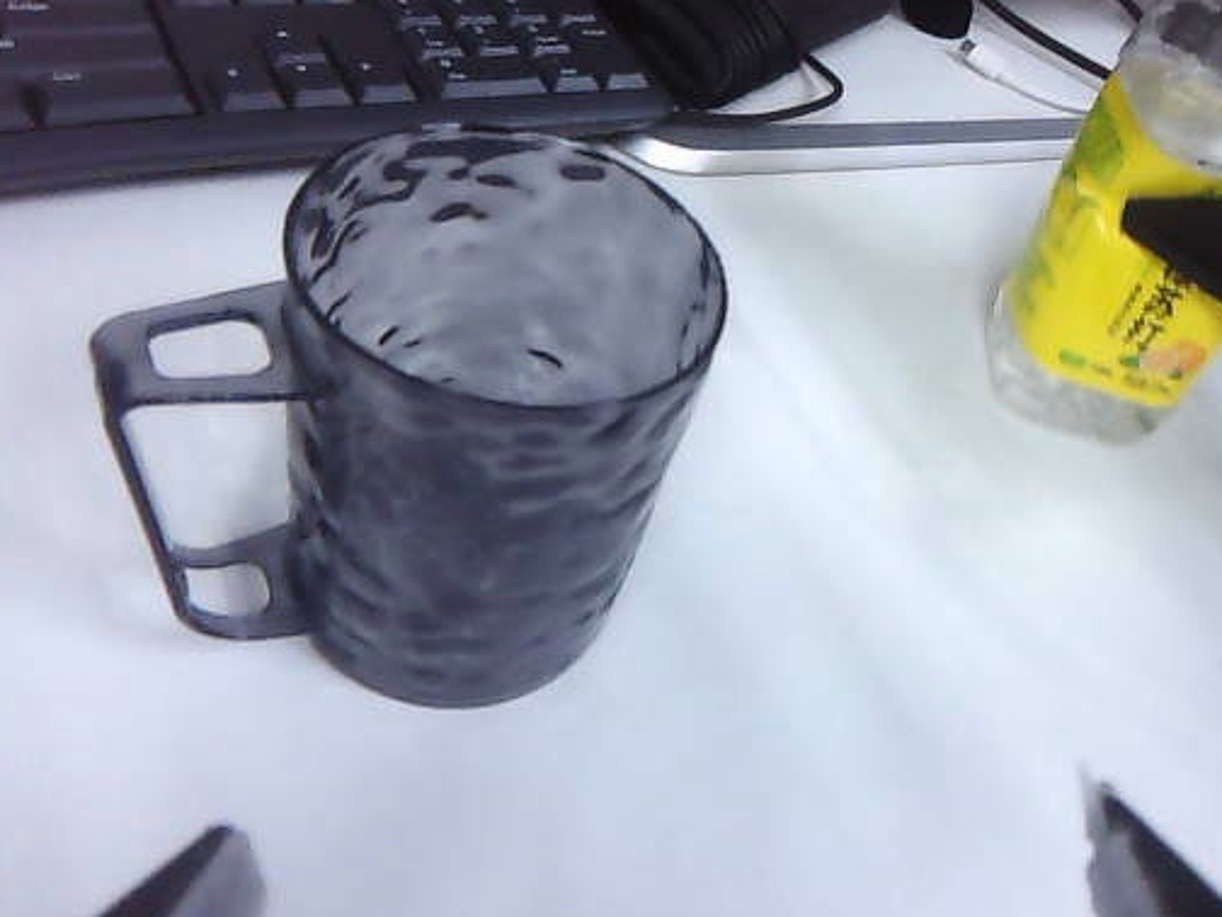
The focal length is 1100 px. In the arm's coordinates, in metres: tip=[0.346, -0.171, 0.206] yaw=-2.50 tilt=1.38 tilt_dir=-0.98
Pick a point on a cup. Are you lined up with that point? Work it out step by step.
Cup: pixel (490, 323)
Where the gripper would land if lowered vertically: below the image
Error right in the image ≈ -0.034 m
Error up in the image ≈ 0.118 m
Image right, in the arm's axes = (cos(yaw), sin(yaw)) = (cos(-2.50), sin(-2.50)) = (-0.801, -0.598)
Image up, in the arm's axes = (-sin(yaw), cos(yaw)) = (0.598, -0.801)
Move = error right × image right + error up × image up = -0.034 × (-0.801, -0.598) + 0.118 × (0.598, -0.801) = (0.098, -0.074) m
Target = tip + move = (0.346, -0.171) + (0.098, -0.074) = (0.444, -0.245) m
Distance to move = √(0.098² + (-0.074)²) = 0.123 m
Lined up (within 0.02 m)? 0.123 ≥ 0.02, so no
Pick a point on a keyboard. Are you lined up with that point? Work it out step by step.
Keyboard: pixel (161, 37)
Where the gripper would land if lowered vertically: below the image
Error right in the image ≈ -0.155 m
Error up in the image ≈ 0.266 m
Image right, in the arm's axes = (cos(yaw), sin(yaw)) = (cos(-2.50), sin(-2.50)) = (-0.801, -0.598)
Image up, in the arm's axes = (-sin(yaw), cos(yaw)) = (0.598, -0.801)
Move = error right × image right + error up × image up = -0.155 × (-0.801, -0.598) + 0.266 × (0.598, -0.801) = (0.283, -0.120) m
Target = tip + move = (0.346, -0.171) + (0.283, -0.120) = (0.629, -0.291) m
Distance to move = √(0.283² + (-0.120)²) = 0.307 m
Lined up (within 0.02 m)? 0.307 ≥ 0.02, so no
